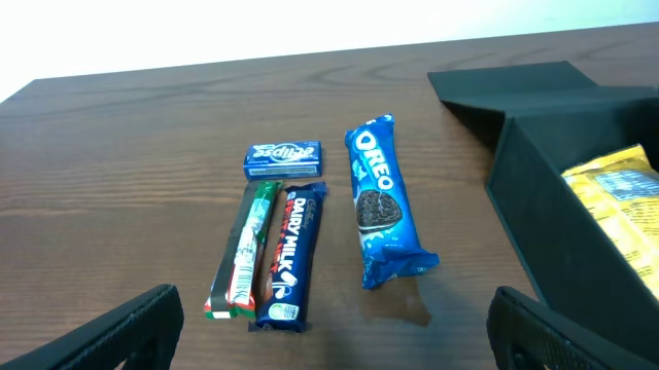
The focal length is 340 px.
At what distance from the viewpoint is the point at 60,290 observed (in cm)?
27.2

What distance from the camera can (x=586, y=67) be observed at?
1.520 feet

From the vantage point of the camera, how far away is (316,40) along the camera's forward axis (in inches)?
22.90

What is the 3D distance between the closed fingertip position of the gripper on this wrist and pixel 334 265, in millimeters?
176

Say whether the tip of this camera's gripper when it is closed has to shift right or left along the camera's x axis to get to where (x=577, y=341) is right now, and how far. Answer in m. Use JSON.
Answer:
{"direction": "right", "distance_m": 0.048}

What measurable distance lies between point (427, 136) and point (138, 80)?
0.49m

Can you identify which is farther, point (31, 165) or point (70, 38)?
point (70, 38)

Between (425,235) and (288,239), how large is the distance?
0.11 meters

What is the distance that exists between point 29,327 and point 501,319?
0.33 meters

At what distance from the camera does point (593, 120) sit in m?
0.26

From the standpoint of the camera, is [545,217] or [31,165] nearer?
[545,217]

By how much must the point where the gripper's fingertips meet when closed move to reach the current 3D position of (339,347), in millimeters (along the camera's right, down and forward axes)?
(5, 74, 127)

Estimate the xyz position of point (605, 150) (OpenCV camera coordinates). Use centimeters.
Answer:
(23.1, -3.0, 27.9)

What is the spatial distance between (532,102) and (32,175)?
0.54 metres

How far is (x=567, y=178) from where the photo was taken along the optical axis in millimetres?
261

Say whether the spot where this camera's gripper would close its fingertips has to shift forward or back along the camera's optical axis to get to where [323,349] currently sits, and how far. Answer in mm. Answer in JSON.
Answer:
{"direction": "forward", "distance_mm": 127}

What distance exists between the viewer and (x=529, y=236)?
0.24 metres

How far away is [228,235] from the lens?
0.30 m

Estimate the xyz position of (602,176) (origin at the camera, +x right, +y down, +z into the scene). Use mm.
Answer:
(209, -7, 256)

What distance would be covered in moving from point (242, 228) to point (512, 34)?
575mm

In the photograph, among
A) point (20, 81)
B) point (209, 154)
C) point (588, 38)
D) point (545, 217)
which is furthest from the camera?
point (20, 81)

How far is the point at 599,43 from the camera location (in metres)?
0.51

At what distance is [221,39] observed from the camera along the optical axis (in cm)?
57.9

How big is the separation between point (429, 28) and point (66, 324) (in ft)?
2.02

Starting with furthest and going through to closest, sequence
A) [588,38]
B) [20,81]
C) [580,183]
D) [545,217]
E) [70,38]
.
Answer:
[20,81]
[70,38]
[588,38]
[580,183]
[545,217]

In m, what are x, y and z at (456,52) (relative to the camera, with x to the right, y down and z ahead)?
(0.198, -0.213, 0.532)

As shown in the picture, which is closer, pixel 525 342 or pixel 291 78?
pixel 525 342
